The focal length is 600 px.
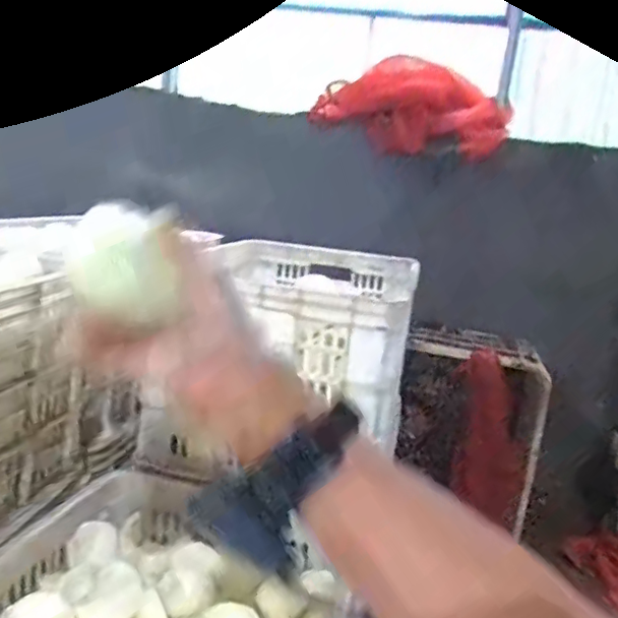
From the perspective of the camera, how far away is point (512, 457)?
133.7cm

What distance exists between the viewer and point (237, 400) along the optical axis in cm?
34.8

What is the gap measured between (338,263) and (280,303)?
17.58 inches

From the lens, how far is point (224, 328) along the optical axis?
35.9 centimetres

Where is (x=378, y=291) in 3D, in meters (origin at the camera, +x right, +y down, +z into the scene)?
(0.130, -0.033, 1.124)

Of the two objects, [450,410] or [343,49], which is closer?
[450,410]

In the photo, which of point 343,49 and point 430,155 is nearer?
point 430,155

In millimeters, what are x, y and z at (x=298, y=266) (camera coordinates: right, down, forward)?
(-21, -82, 1176)

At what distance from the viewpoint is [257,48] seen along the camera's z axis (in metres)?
1.870

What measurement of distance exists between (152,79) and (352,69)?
57.2 centimetres

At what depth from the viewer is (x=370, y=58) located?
1677 mm

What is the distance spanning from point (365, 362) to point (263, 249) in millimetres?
544

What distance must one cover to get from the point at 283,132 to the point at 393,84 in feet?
1.266

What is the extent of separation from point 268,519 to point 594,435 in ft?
3.089

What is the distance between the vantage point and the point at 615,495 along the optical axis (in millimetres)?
1166

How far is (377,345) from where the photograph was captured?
697 millimetres

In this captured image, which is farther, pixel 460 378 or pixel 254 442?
pixel 460 378

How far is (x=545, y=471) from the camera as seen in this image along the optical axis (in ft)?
4.000

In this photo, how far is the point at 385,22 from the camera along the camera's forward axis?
5.296 feet

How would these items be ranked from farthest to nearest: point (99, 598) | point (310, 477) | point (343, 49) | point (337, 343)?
point (343, 49) > point (337, 343) > point (99, 598) > point (310, 477)

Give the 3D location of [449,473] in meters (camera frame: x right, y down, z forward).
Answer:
(0.357, 0.416, 1.525)

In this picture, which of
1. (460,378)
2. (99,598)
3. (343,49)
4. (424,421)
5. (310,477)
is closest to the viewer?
(310,477)

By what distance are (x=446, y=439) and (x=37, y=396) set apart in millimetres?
1046
